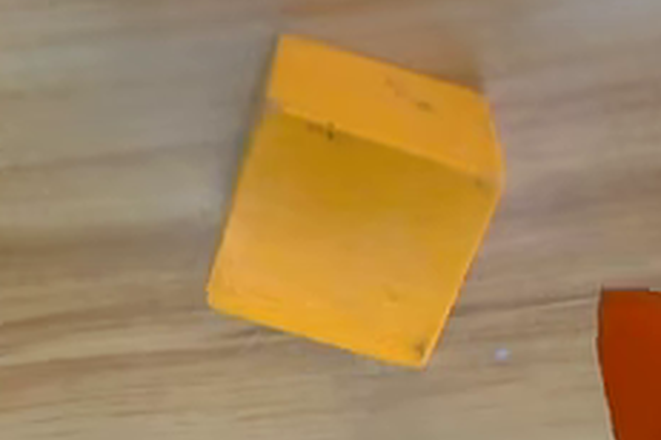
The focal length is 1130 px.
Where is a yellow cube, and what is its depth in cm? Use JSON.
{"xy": [373, 172], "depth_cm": 17.7}
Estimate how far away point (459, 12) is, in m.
0.20
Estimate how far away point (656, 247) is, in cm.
22.1
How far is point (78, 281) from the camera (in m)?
0.24
